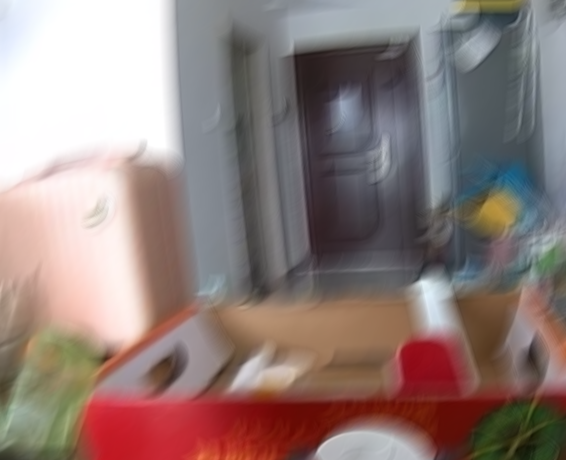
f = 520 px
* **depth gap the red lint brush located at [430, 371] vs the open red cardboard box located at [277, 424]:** 5 cm
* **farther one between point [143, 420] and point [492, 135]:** Point [492, 135]
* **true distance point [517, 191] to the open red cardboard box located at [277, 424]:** 230 cm
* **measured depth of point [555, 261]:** 177 cm
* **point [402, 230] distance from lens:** 476 cm
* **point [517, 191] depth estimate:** 229 cm
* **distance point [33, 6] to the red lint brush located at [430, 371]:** 373 cm
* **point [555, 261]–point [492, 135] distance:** 129 cm
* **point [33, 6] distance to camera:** 309 cm
